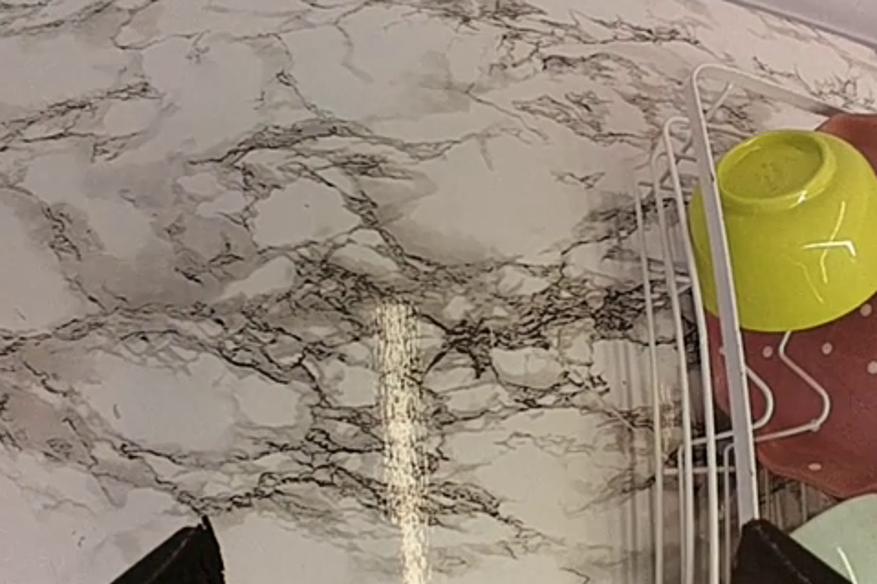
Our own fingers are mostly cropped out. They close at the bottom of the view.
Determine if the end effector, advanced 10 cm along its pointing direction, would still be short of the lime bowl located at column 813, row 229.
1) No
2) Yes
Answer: 2)
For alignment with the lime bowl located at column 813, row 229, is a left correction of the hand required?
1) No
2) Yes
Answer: 1)
